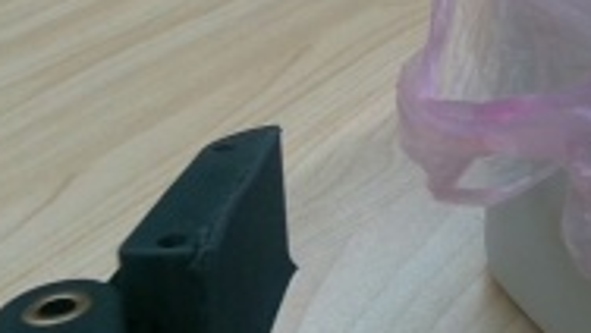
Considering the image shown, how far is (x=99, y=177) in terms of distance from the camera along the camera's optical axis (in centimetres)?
27.9

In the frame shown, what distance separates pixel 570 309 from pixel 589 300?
0.011m

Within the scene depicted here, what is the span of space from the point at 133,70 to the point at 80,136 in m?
0.041

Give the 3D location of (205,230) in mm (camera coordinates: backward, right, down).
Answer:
(-82, -10, 7)

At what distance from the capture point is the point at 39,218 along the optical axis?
0.269m

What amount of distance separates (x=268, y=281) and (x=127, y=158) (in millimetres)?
192

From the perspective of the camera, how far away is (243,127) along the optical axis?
0.286 meters

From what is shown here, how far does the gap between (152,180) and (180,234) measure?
0.196 m

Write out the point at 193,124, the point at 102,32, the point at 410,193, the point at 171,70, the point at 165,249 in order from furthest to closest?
the point at 102,32, the point at 171,70, the point at 193,124, the point at 410,193, the point at 165,249

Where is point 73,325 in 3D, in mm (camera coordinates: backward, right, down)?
(-73, -22, 16)

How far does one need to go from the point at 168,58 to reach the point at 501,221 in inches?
7.25

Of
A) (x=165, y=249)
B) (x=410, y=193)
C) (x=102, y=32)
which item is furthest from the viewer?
(x=102, y=32)

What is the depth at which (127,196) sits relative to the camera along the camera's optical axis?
0.887 ft

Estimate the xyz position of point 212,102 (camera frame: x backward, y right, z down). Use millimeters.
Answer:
(-299, -33, -27)

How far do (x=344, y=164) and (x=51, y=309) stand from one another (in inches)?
7.57

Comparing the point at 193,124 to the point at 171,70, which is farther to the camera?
the point at 171,70

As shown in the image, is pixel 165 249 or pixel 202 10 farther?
pixel 202 10

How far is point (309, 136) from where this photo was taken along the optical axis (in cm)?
27.7

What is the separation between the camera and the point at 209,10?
343mm

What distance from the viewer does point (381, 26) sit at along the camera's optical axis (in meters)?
0.318

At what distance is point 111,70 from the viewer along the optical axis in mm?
321

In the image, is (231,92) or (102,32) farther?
(102,32)

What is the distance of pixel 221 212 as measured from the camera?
0.280ft
